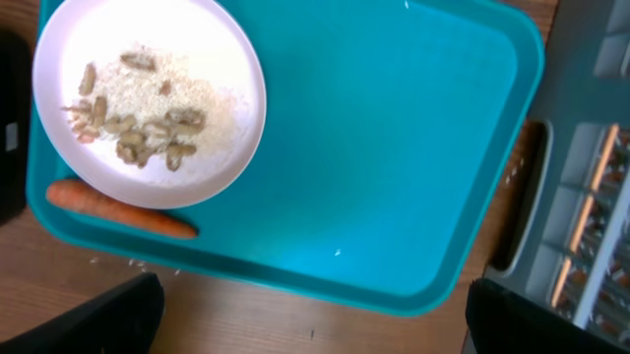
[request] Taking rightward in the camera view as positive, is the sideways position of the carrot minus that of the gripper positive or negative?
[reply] Negative
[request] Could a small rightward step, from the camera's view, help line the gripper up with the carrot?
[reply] No
